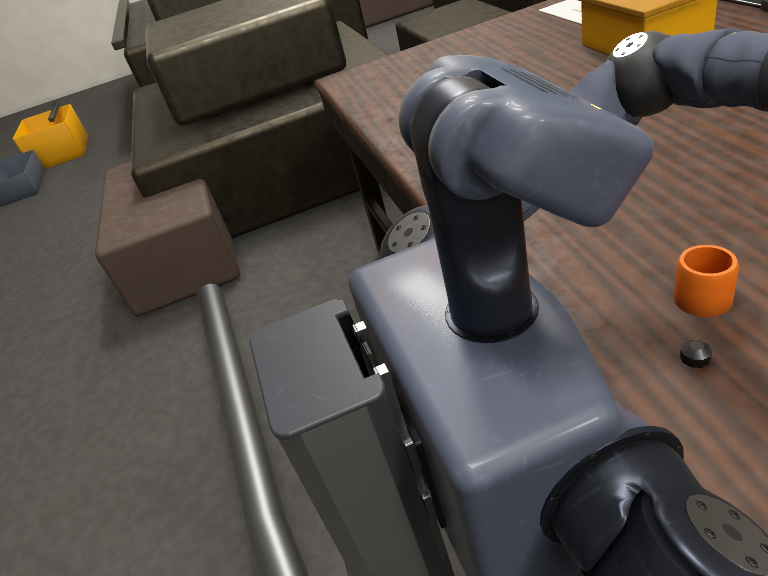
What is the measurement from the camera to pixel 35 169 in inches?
182.59

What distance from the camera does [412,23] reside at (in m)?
4.452

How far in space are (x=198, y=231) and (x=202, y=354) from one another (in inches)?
22.73

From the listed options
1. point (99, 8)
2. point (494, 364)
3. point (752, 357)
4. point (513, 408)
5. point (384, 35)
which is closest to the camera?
point (513, 408)

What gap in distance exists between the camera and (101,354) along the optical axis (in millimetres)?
2746

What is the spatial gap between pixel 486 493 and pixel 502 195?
0.211 metres

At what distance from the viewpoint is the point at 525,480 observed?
0.420 meters

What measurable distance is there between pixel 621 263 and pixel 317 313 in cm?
80.2

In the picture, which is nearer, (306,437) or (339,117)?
(306,437)

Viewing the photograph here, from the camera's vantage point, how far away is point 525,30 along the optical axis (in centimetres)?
229.2

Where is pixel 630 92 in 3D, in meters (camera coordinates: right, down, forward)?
(0.281, -0.223, 0.683)

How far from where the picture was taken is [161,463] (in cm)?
215.4

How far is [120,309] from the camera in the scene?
3.003 meters

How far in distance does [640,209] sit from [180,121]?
2.630m

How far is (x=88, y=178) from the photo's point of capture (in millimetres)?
4503

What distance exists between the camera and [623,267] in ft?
3.724

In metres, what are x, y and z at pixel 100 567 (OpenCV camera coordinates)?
(-0.889, 0.876, 1.879)

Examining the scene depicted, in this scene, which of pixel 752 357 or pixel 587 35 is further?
pixel 587 35

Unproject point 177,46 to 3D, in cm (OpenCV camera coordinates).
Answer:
(-103.9, -121.5, 301.4)

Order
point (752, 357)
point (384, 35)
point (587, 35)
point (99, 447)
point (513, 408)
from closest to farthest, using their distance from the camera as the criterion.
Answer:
point (513, 408), point (752, 357), point (587, 35), point (99, 447), point (384, 35)

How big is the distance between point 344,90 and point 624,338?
1.577m

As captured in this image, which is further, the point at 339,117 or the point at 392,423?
the point at 339,117

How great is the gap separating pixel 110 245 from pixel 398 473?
2528mm
